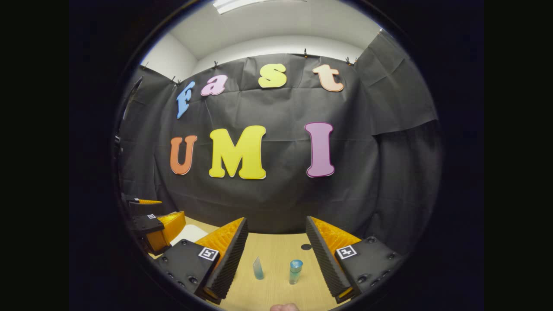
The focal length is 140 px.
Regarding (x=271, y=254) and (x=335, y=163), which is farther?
(x=335, y=163)

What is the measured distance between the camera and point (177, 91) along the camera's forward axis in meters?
0.951

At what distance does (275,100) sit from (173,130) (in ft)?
3.011

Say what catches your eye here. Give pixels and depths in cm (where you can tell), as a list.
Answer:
- matte wall cloth (280, 194): 68.1 cm
- ceiling lamp (230, 4)

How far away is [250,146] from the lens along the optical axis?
0.737 m

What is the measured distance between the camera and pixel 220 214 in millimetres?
718

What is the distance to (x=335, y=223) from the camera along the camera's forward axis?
0.686 meters

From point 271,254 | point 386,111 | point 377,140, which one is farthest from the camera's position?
point 377,140

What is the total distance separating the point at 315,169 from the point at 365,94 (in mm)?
808

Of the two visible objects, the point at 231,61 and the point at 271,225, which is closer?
the point at 271,225

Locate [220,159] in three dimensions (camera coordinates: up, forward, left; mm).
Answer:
(-12, 755, 347)

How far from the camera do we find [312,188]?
0.681 metres

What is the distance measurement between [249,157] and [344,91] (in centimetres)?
79.7

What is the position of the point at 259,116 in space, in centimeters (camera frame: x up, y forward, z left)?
(27.6, 76.7, 11.5)

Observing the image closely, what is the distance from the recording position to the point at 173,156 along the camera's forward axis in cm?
83.5

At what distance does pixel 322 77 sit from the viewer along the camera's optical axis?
77.3 centimetres

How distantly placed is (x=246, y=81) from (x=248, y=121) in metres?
0.381

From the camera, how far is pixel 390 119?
62.5 cm
